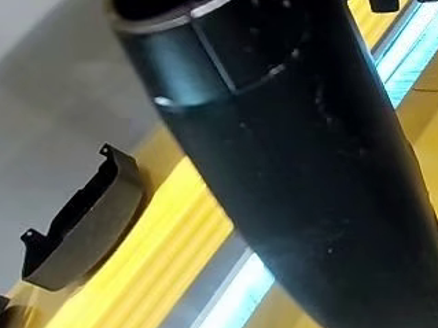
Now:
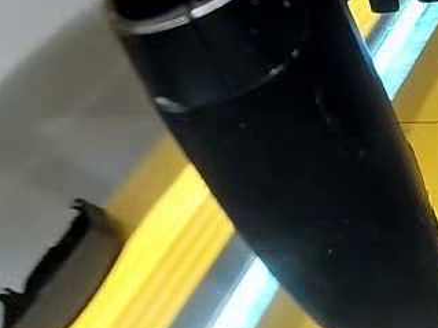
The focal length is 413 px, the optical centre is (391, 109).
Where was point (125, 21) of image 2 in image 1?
on the gripper
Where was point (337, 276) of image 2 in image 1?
on the gripper
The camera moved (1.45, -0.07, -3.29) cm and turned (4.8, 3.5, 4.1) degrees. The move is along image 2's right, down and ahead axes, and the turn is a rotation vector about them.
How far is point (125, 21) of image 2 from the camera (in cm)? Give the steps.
Match in image 1: it moves with the camera, so can't triangulate
Estimated depth ~ 5.2 cm
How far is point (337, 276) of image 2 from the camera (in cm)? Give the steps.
Match in image 1: it moves with the camera, so can't triangulate
Estimated depth ~ 7.4 cm
